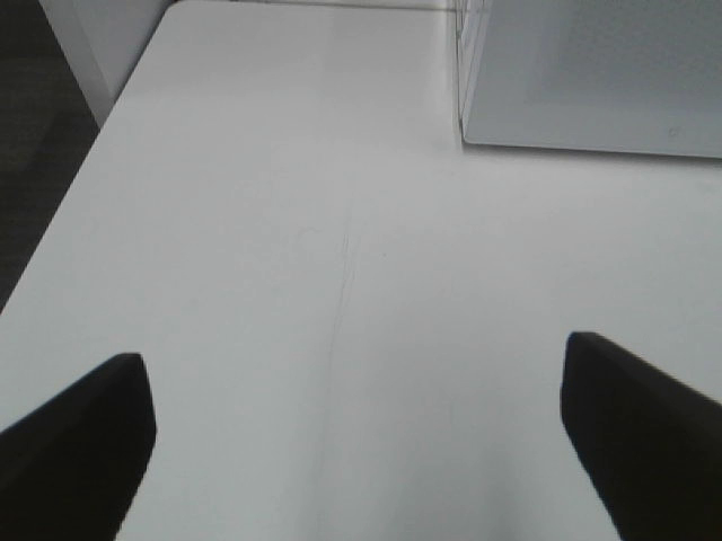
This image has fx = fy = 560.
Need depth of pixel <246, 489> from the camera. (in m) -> 0.341m.
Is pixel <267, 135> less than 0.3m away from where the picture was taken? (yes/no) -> No.
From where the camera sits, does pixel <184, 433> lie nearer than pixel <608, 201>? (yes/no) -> Yes.
